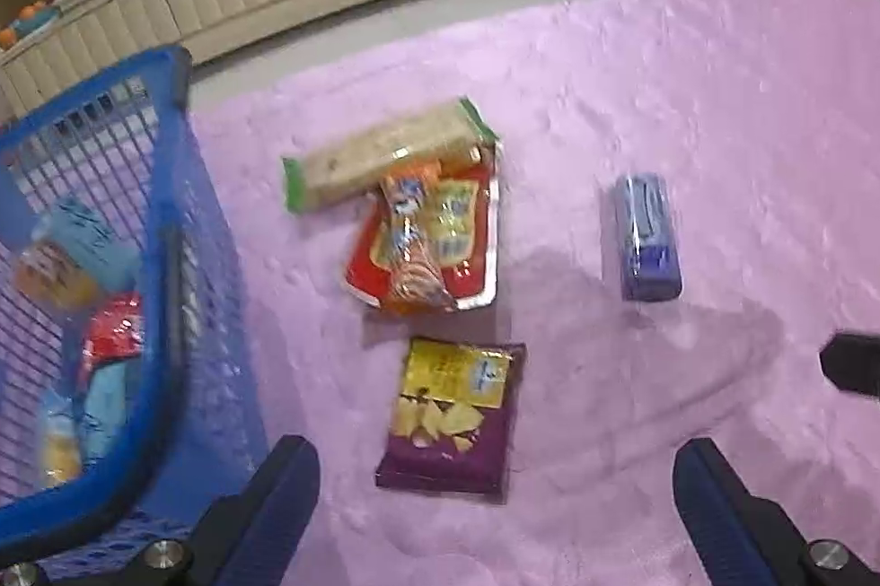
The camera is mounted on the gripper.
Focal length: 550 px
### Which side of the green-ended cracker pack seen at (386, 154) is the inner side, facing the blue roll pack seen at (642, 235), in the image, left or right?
Right

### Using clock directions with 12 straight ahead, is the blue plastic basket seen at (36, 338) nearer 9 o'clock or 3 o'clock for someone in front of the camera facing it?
3 o'clock

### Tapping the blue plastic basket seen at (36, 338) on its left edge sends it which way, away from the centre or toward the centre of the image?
Toward the centre

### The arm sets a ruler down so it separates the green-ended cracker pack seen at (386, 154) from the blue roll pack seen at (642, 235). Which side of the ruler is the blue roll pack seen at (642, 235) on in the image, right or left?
Right

